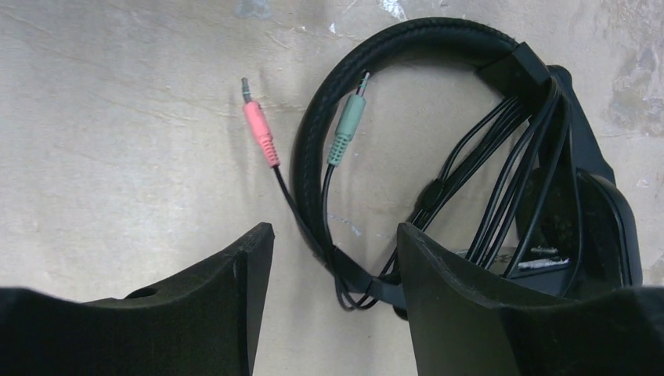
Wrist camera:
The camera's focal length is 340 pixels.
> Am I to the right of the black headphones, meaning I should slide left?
No.
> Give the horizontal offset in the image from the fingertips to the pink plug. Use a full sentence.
The left/right gap between the gripper fingers and the pink plug measures 3.8 centimeters left.
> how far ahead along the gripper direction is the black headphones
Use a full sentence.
The along-axis distance from the fingertips to the black headphones works out to 3.4 centimeters.
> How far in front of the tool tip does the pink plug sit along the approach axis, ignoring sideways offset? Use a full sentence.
The approach depth from the fingertips to the pink plug is about 4.8 centimeters.
